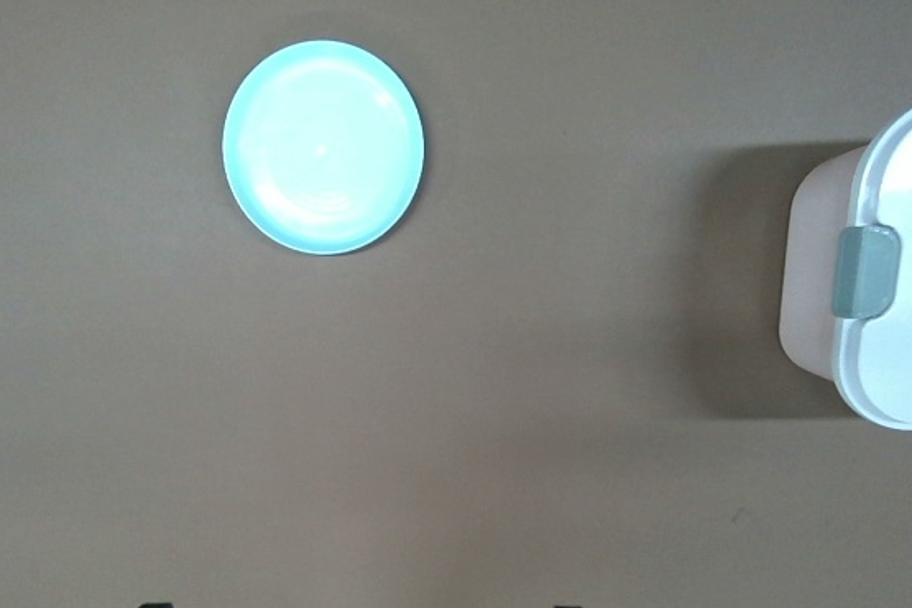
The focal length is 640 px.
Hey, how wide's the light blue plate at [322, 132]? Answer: Best guess: 185 millimeters.
